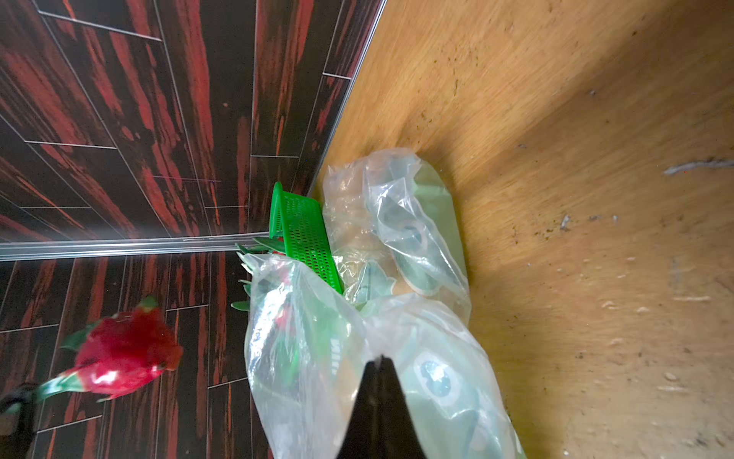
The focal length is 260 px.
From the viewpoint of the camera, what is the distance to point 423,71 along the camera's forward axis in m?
0.272

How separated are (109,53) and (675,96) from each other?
0.566 m

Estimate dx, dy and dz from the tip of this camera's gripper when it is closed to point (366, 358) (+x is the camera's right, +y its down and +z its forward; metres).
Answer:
(-0.003, 0.012, 0.036)

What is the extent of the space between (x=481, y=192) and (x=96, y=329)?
1.589ft

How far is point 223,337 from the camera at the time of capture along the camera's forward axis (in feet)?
2.722

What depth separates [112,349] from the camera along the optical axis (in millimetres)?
319

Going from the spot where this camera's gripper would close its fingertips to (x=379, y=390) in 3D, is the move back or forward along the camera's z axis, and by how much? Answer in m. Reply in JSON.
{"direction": "back", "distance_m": 0.018}

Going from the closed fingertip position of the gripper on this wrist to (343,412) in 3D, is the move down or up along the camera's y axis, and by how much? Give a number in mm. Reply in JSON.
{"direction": "down", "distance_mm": 32}

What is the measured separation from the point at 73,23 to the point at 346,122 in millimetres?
353

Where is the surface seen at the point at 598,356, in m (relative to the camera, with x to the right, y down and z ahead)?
(0.125, 0.067, 0.142)

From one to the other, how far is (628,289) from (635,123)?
78 millimetres

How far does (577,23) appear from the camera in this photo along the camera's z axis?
0.148 meters

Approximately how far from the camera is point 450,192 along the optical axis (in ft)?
0.782

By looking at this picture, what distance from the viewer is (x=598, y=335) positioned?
5.56 inches

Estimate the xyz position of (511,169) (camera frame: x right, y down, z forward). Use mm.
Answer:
(101, -39, 186)

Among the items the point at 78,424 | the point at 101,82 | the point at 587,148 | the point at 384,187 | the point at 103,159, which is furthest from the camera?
the point at 78,424

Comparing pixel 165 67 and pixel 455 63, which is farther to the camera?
pixel 165 67

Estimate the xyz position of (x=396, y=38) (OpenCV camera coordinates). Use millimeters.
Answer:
(30, -216, 313)

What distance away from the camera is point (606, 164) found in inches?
5.42

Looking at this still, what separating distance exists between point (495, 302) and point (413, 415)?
104 millimetres

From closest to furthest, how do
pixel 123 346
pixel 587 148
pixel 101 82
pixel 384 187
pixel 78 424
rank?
pixel 587 148
pixel 384 187
pixel 123 346
pixel 101 82
pixel 78 424

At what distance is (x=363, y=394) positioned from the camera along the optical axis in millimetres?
75

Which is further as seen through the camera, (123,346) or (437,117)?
(123,346)

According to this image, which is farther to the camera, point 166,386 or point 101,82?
point 166,386

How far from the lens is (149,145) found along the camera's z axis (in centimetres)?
48.8

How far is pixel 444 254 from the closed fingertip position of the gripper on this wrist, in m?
0.137

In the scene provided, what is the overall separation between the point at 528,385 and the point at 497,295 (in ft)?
0.189
